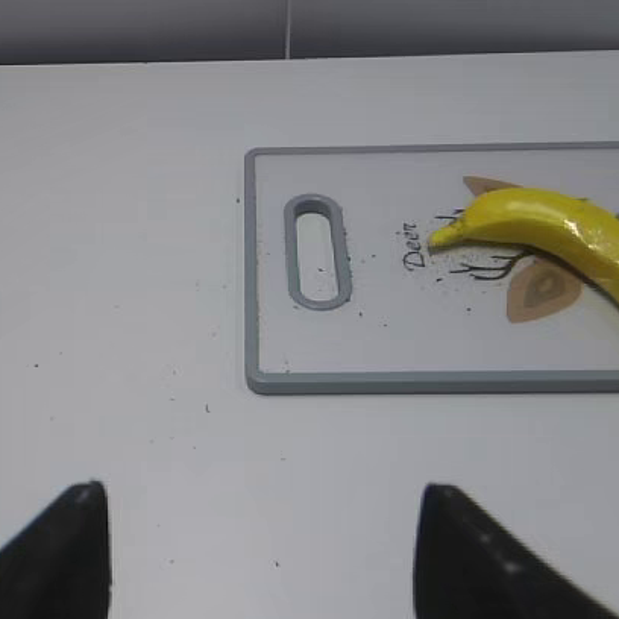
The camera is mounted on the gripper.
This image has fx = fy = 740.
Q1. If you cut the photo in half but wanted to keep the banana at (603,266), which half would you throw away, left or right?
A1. left

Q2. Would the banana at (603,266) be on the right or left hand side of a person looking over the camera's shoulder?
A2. right

